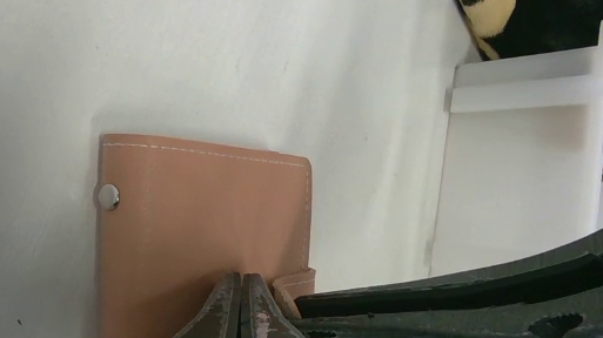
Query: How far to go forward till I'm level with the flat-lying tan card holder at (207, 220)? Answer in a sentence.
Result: Along the tool axis, the flat-lying tan card holder at (207, 220) sits beyond the tool tip by 0.011m.
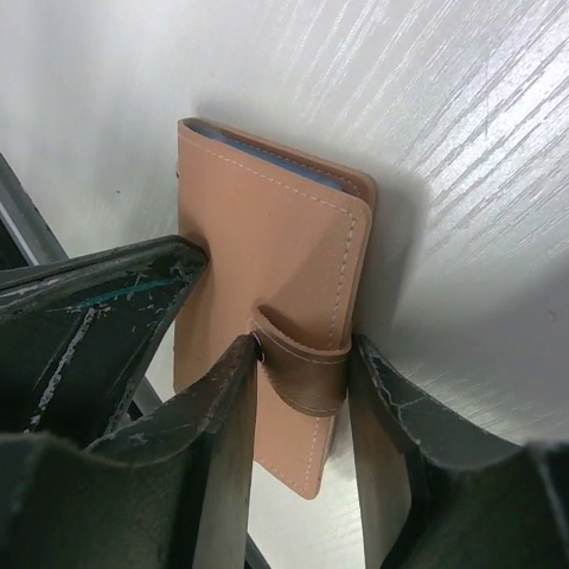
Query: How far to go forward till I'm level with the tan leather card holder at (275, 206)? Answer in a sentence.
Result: Along the tool axis, the tan leather card holder at (275, 206) sits beyond the tool tip by 0.022m.
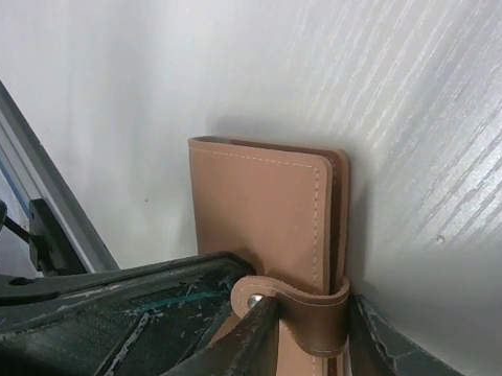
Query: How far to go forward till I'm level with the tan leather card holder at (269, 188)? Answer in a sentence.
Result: Along the tool axis, the tan leather card holder at (269, 188) sits beyond the tool tip by 0.027m.
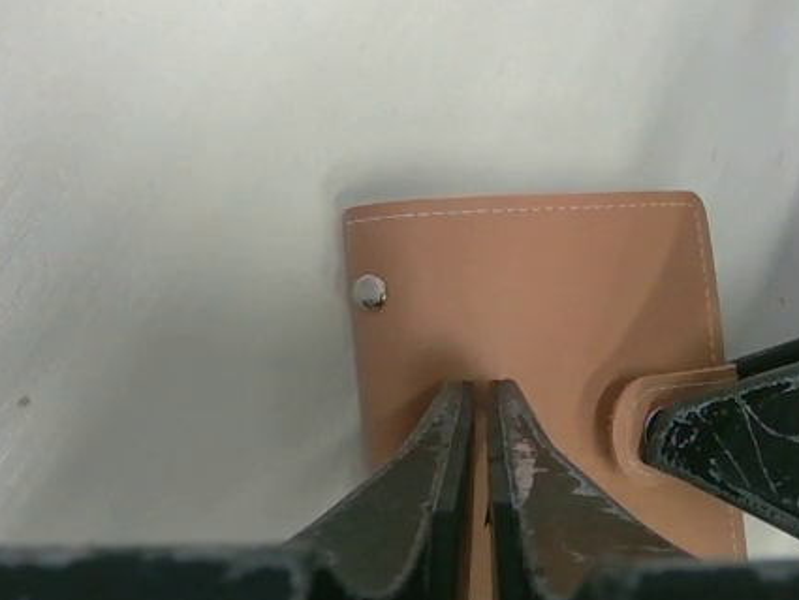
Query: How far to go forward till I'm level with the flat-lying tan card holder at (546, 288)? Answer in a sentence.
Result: Along the tool axis, the flat-lying tan card holder at (546, 288) sits beyond the tool tip by 0.023m.
